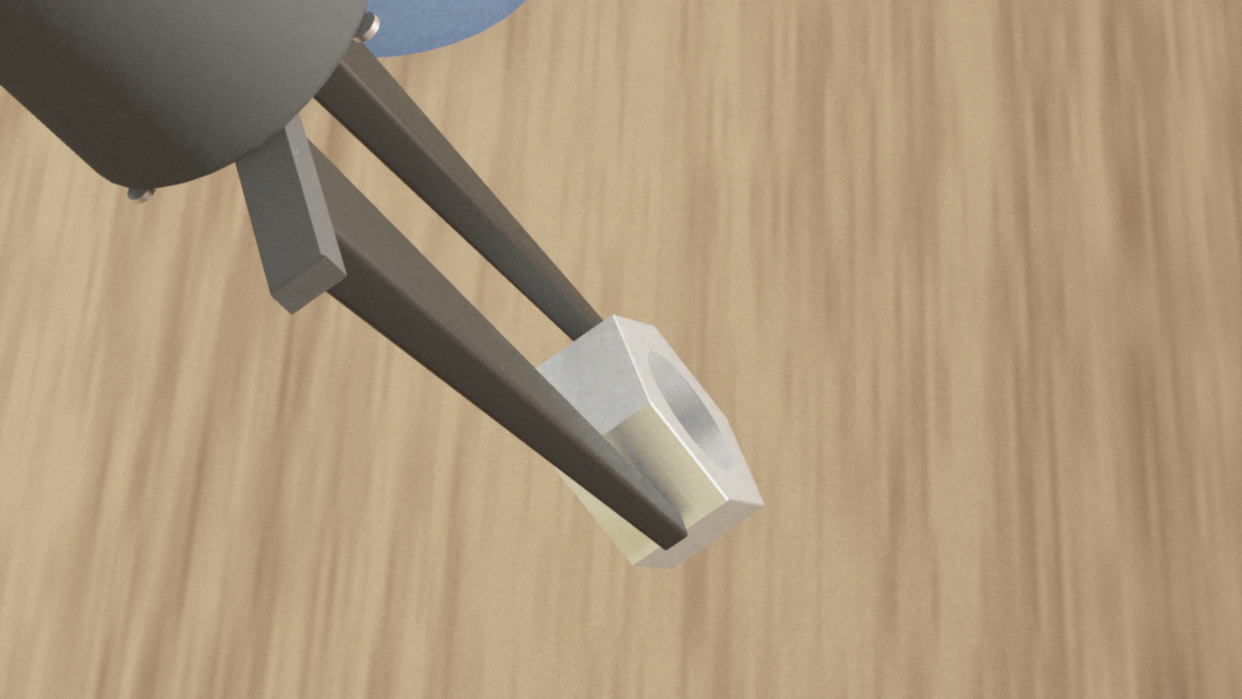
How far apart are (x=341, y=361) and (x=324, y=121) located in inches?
3.48

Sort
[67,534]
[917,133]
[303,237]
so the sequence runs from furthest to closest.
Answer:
[917,133]
[67,534]
[303,237]

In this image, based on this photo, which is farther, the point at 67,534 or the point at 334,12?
the point at 67,534

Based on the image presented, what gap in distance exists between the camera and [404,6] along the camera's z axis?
1.079 meters

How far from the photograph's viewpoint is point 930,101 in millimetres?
1076

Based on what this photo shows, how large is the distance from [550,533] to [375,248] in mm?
358

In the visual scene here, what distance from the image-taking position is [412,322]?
62.6 cm

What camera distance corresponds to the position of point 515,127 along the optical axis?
3.513 ft

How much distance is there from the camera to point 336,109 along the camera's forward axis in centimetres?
67.7

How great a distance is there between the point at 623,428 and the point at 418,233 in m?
0.361

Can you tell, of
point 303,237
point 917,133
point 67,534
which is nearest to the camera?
point 303,237

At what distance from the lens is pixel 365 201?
630 mm

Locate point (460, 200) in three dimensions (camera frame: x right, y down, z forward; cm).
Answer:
(-2.7, -2.5, 69.5)

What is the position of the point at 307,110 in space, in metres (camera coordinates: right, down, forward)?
(-0.083, -0.063, 1.076)

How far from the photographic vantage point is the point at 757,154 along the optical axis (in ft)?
3.485

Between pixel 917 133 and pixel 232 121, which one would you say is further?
pixel 917 133

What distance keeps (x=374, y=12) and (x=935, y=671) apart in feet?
0.835

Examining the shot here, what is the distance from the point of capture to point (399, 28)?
1.084m

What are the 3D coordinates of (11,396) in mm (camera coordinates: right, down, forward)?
(-150, 11, 1005)

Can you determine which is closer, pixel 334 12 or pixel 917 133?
pixel 334 12

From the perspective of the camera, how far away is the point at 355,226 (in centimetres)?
61.6

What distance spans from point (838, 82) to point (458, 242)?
0.116m

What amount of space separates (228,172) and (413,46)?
6.5 centimetres
